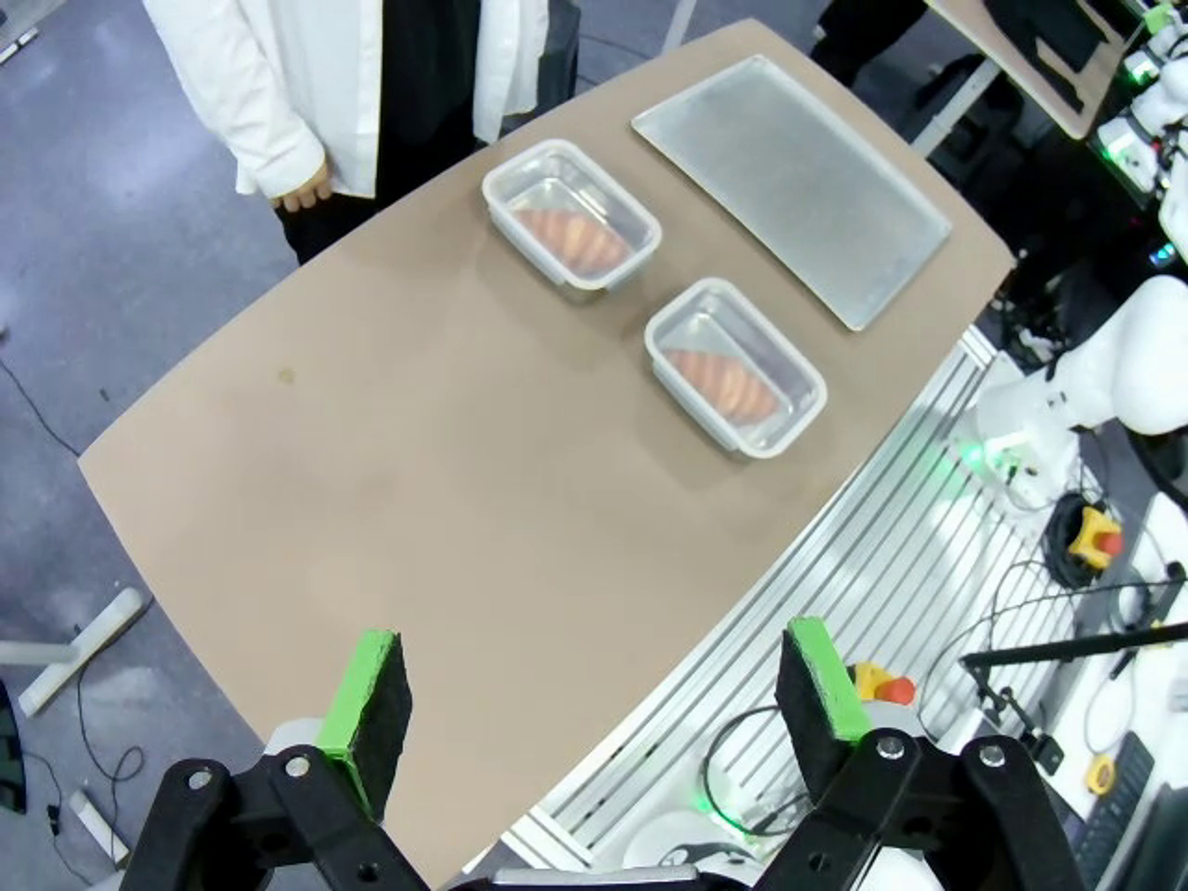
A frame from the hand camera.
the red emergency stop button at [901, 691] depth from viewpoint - 72 cm
